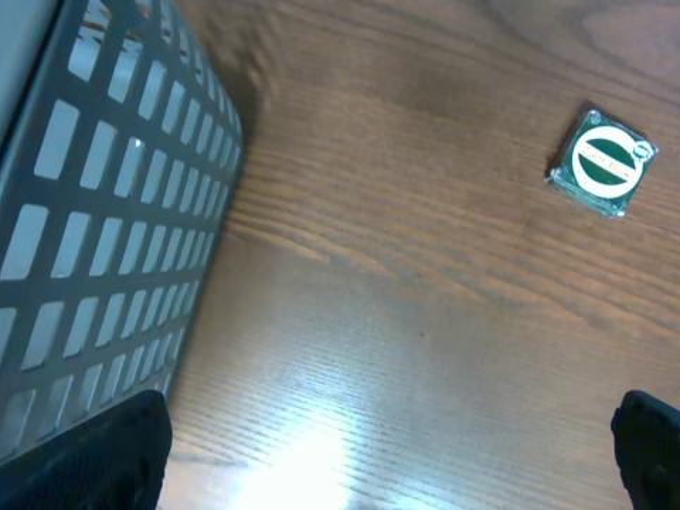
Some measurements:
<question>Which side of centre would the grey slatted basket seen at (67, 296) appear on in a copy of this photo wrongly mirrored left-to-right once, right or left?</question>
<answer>right</answer>
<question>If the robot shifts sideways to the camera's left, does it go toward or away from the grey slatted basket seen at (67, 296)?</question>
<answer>toward</answer>
